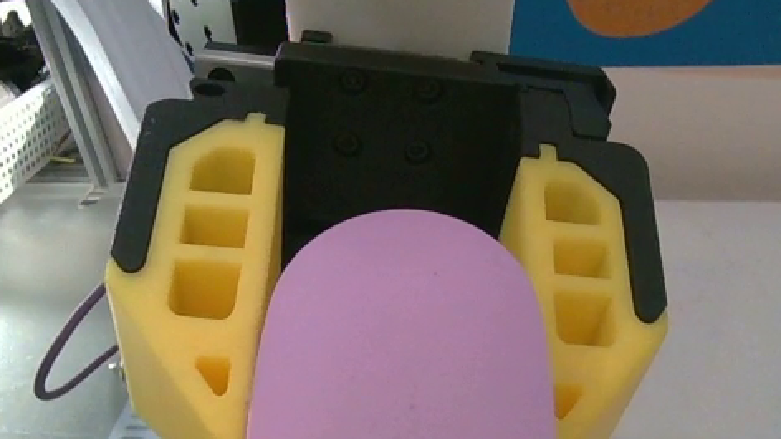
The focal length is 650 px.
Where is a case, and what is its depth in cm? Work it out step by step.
Location: (406, 434)
Edges: (247, 425), (556, 425)
Apparent span = 556 - 247 = 309 px
Actual span ≈ 4.0 cm
Depth = focal length * actual span / apparent span = 650 * 4.0 / 309 = 8.4 cm
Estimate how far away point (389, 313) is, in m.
0.091
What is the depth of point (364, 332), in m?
0.090
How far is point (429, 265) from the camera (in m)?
0.095
